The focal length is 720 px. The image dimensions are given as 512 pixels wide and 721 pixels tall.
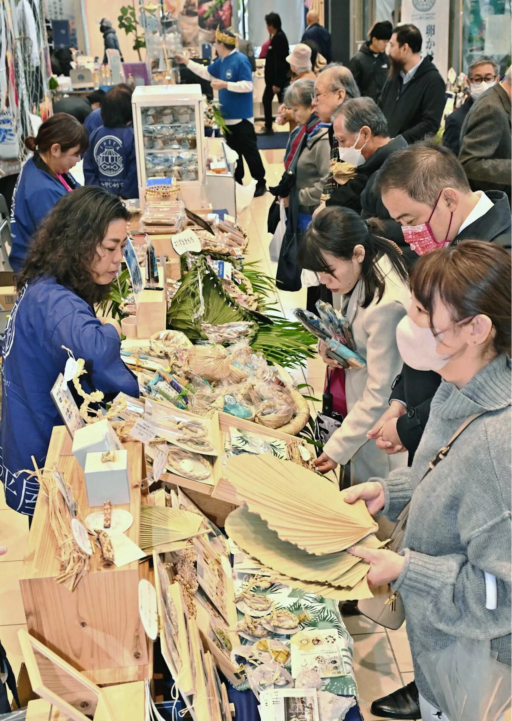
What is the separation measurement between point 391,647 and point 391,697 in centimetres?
36

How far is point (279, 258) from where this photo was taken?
546cm

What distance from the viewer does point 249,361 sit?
11.7ft

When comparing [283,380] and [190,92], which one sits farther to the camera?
[190,92]

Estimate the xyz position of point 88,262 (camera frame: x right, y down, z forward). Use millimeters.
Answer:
(-580, -341, 2482)

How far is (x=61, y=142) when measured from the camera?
166 inches

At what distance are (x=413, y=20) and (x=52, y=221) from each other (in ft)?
29.5

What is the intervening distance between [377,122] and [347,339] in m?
1.84

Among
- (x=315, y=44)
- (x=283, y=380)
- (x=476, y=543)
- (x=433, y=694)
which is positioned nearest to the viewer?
(x=476, y=543)

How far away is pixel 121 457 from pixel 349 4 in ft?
47.1

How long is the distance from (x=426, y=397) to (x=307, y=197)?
3.01 meters

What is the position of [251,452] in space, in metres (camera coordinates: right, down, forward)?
(-0.02, 0.34, 2.67)

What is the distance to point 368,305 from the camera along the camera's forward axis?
8.78 ft

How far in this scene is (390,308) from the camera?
8.65ft

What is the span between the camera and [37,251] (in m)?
2.51

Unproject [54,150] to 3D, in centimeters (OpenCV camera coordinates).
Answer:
(-120, -124, 425)

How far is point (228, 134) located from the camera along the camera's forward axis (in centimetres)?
960

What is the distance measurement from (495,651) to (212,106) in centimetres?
863

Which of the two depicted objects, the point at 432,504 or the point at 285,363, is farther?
the point at 285,363

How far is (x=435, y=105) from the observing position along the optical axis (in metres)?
5.81

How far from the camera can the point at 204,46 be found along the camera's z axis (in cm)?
1295

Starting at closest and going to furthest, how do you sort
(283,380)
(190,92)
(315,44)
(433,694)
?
1. (433,694)
2. (283,380)
3. (190,92)
4. (315,44)
